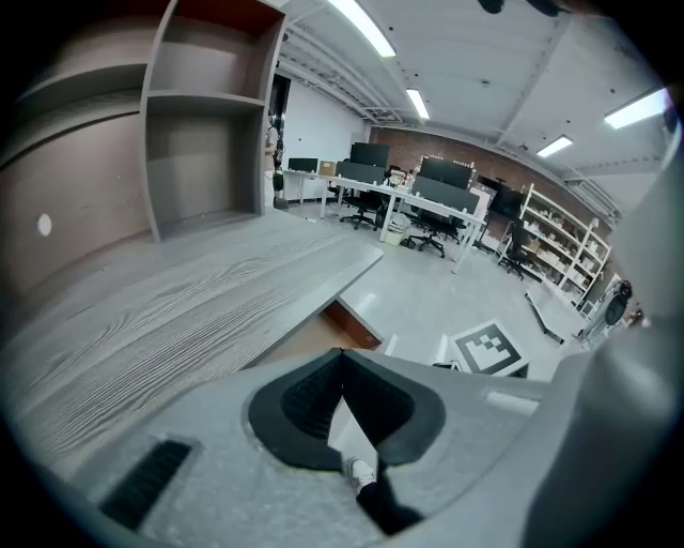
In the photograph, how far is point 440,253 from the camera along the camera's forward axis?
246.7 cm

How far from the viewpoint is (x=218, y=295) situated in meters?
0.149

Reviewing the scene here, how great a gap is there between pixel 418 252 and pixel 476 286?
0.944 metres

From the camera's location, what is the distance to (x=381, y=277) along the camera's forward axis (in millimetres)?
1554

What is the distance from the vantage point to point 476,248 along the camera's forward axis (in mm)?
3241

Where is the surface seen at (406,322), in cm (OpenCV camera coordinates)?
(46.8, 39.3, 110.9)

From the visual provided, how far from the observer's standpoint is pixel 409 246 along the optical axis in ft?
7.753

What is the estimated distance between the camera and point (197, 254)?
7.92 inches

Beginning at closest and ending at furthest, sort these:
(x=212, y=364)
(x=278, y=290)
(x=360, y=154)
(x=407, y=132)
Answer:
1. (x=212, y=364)
2. (x=278, y=290)
3. (x=360, y=154)
4. (x=407, y=132)

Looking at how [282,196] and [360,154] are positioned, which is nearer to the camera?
[360,154]

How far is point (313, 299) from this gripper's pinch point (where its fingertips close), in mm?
78

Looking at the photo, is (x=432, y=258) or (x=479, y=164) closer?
(x=432, y=258)

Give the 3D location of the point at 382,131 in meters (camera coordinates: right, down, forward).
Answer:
(1.173, -4.165, 3.894)

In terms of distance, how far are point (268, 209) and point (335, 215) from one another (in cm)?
286.6

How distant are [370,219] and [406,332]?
231.4cm

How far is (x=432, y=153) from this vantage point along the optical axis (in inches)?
135.93

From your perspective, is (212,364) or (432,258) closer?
(212,364)

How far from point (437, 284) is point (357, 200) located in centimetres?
191.6

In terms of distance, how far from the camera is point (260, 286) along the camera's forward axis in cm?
17.5

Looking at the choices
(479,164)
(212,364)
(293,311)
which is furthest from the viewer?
(479,164)

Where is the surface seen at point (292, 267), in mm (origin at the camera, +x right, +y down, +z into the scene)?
(-70, -3, 216)

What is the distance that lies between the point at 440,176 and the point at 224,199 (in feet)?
7.112

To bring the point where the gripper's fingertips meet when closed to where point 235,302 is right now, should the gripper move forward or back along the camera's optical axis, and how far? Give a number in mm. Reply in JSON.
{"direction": "forward", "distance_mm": 38}

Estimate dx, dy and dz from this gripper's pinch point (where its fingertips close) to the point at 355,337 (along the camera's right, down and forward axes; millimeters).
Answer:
(17, 86, 203)

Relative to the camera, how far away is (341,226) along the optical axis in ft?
8.797

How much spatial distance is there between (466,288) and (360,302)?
1424 mm

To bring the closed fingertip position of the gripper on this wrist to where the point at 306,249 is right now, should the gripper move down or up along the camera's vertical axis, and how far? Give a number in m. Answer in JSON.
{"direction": "up", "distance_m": 0.086}
